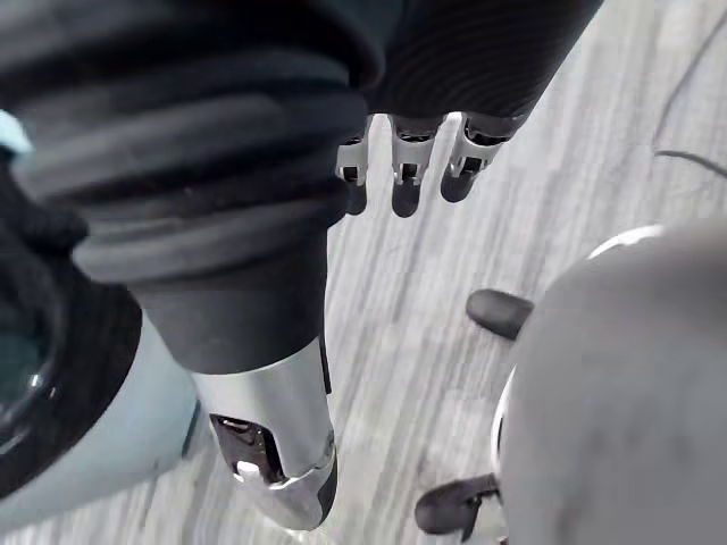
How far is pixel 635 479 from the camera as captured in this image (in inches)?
5.44

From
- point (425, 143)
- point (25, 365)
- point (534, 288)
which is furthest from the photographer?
point (534, 288)

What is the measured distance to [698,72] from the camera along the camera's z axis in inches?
21.18

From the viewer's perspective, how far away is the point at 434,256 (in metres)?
0.625

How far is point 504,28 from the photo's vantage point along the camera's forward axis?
6.2cm

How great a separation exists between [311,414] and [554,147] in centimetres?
67.8

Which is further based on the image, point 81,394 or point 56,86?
point 81,394

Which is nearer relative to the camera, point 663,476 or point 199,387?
point 199,387

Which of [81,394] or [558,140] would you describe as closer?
[81,394]

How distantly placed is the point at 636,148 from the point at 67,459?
96.4cm

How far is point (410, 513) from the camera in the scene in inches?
22.21

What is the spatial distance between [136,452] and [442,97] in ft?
2.346

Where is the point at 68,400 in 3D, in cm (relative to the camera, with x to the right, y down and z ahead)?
(-37.8, 15.1, 45.0)

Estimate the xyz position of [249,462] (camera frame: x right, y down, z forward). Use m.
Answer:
(-0.024, 0.040, 0.078)

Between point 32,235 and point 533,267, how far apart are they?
68.5 centimetres

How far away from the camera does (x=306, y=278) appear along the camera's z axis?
2.53 inches

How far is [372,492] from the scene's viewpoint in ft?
1.938

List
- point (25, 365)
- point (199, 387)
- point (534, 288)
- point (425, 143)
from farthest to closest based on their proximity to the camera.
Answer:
point (534, 288) > point (25, 365) > point (425, 143) > point (199, 387)

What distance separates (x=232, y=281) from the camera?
0.186ft

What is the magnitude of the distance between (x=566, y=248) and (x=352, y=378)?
1.390 ft

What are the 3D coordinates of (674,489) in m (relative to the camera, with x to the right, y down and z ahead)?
(0.120, 0.077, 0.127)

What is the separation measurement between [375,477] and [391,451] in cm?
5.3

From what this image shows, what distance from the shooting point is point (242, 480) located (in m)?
0.085
